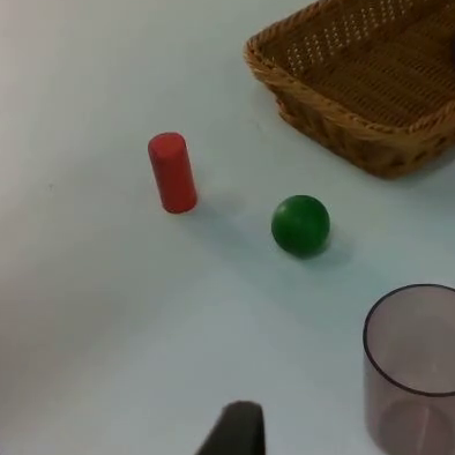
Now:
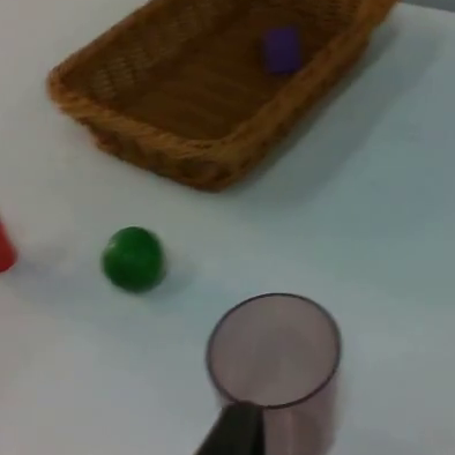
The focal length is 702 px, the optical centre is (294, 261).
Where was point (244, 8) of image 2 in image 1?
[442, 4]
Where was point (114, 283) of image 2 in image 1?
[279, 245]
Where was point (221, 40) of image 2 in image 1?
[414, 33]
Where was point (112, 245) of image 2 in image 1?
[283, 208]
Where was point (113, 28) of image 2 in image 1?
[318, 6]
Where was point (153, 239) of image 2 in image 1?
[321, 211]
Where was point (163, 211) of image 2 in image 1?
[332, 187]
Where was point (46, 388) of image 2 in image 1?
[204, 327]
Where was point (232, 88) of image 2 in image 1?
[418, 80]
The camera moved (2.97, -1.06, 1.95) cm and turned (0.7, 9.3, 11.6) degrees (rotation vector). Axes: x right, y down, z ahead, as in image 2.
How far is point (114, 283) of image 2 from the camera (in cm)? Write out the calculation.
In image 1: (279, 245)
Lens distortion: small
With the camera's turn undone = (279, 245) rotated by (-0.7, -9.3, -11.6) degrees = (162, 268)
Shift in x = 162 - 114 = 48 px
Pixels from centre = 162 - 294 = -132 px
Depth = (focal length * move right - pixels from centre * move ahead) / shift = (702 * 2.97 - (-132) * 1.95) / 48 = (2084.94 - (-257.4)) / 48 = 2342.34 / 48 = 48.8 cm
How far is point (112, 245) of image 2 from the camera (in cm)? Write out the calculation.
In image 1: (283, 208)
Lens distortion: small
With the camera's turn undone = (283, 208) rotated by (-0.7, -9.3, -11.6) degrees = (159, 231)
Shift in x = 159 - 112 = 47 px
Pixels from centre = 159 - 294 = -135 px
Depth = (focal length * move right - pixels from centre * move ahead) / shift = (702 * 2.97 - (-135) * 1.95) / 47 = (2084.94 - (-263.25)) / 47 = 2348.19 / 47 = 50.0 cm
